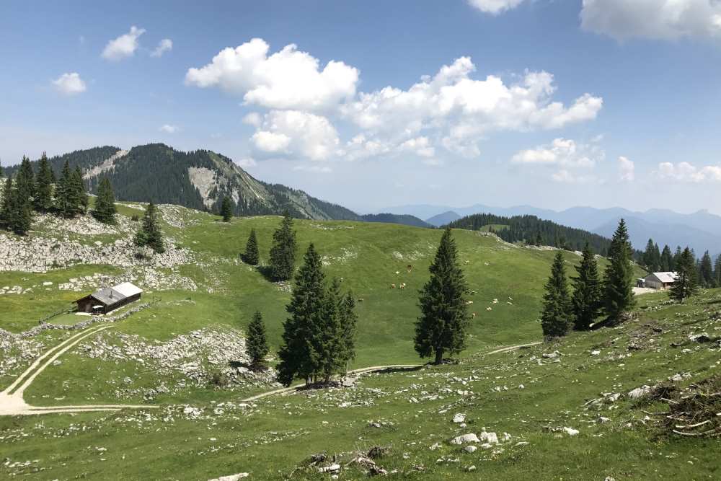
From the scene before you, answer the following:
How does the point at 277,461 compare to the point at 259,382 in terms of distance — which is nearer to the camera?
the point at 277,461

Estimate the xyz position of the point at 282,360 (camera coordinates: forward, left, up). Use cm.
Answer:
(6169, 1220, -1896)

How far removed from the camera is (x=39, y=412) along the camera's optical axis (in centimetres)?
4303

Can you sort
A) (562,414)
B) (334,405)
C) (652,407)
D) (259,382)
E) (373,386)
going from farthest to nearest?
(259,382) → (373,386) → (334,405) → (562,414) → (652,407)

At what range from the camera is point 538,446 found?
59.5 ft

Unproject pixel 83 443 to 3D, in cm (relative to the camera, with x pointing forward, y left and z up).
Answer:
(3319, 2348, -1716)

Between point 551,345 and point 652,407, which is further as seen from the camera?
point 551,345

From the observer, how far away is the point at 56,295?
3056 inches

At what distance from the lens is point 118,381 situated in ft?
177

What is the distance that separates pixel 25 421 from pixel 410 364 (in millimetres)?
52685

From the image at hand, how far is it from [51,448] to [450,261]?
51.8 metres

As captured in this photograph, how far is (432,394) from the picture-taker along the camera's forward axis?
3703 centimetres

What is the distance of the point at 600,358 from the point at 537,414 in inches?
595

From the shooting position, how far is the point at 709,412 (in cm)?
1565

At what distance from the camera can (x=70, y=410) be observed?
44938 millimetres

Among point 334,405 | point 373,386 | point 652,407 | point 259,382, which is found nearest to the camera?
point 652,407

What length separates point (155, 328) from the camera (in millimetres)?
69562

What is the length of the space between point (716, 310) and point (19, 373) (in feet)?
273

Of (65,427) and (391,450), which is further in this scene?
(65,427)

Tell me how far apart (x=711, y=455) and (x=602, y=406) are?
9.35 meters

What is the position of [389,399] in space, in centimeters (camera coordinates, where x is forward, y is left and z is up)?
(3775, -281, -1535)

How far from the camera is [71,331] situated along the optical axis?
63.4 meters

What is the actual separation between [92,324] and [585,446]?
74.8 meters
